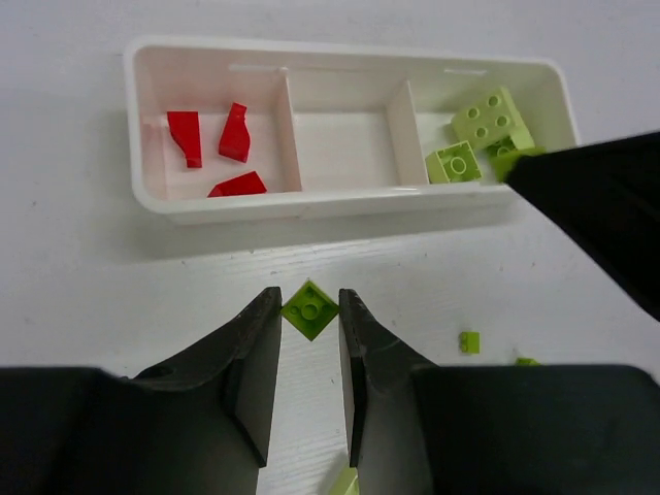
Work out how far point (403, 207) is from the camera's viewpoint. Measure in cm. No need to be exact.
29cm, roughly.

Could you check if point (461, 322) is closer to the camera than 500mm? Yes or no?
yes

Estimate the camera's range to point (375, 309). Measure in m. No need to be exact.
0.29m.

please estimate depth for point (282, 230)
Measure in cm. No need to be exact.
28cm.

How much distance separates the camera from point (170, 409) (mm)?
46mm, roughly.

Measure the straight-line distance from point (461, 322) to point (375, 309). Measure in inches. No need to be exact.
I get 3in.

